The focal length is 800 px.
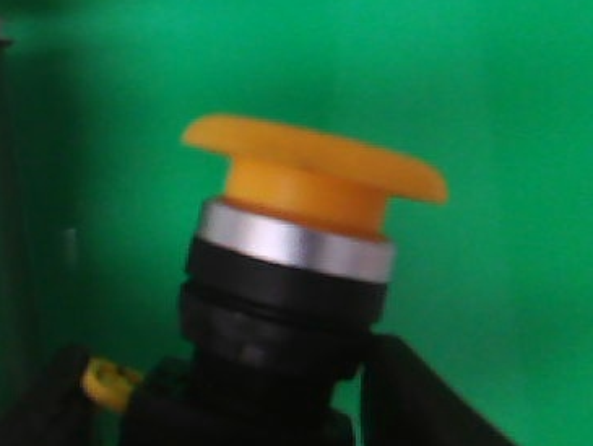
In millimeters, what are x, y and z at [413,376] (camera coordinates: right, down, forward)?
(14, 19, 102)

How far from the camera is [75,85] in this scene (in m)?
0.224

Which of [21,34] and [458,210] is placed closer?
[21,34]

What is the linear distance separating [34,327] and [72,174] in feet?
0.215

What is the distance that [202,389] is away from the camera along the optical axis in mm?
106

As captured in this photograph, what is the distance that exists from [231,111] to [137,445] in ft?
0.491

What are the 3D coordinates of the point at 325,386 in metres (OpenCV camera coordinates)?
(0.004, 0.022, 0.109)

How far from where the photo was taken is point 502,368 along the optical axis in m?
0.263

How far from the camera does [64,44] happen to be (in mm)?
223

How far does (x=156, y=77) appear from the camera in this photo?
0.231 meters

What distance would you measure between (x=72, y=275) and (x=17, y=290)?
5.9 cm

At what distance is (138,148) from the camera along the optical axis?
0.755 ft

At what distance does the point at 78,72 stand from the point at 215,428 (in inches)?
5.94

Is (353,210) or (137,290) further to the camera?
(137,290)

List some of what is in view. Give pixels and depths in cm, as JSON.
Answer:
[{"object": "green tray", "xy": [507, 12], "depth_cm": 26.1}, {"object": "button", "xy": [312, 183], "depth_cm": 10.7}]

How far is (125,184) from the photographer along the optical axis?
9.00 inches

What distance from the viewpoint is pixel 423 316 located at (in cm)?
25.5

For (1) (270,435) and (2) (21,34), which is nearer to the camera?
(1) (270,435)
